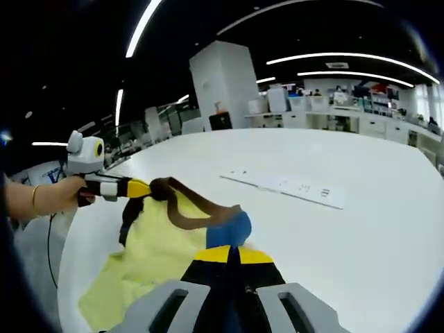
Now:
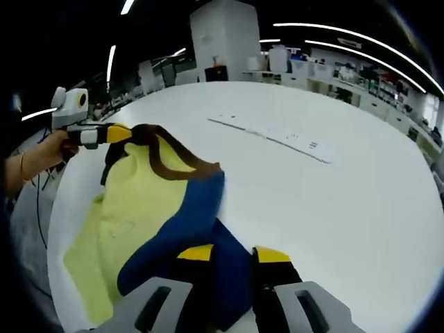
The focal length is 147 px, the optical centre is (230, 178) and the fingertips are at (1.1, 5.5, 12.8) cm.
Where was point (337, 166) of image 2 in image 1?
[349, 210]
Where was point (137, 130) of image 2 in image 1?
[154, 184]
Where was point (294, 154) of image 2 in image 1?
[308, 205]
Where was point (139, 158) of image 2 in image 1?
[158, 213]
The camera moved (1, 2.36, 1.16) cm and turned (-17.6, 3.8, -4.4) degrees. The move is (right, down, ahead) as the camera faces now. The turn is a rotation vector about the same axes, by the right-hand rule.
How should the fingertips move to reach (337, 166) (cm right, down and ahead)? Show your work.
Match in image 1: (349, 210)
Lens distortion: too large to triangulate
Depth ≈ 17.9 cm
Right of the camera ≈ 16.2 cm
Down from the camera ≈ -1.8 cm
Offset = (right, down, depth) − fingertips = (16.2, -1.8, 17.9) − (1.1, 5.5, 12.8) = (15.1, -7.3, 5.1) cm
Between the fingers? no
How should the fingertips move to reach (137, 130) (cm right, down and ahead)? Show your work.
Match in image 1: (154, 184)
Lens distortion: too large to triangulate
Depth ≈ 19.3 cm
Right of the camera ≈ -15.0 cm
Down from the camera ≈ -7.9 cm
Offset = (right, down, depth) − fingertips = (-15.0, -7.9, 19.3) − (1.1, 5.5, 12.8) = (-16.1, -13.4, 6.5) cm
Between the fingers? no
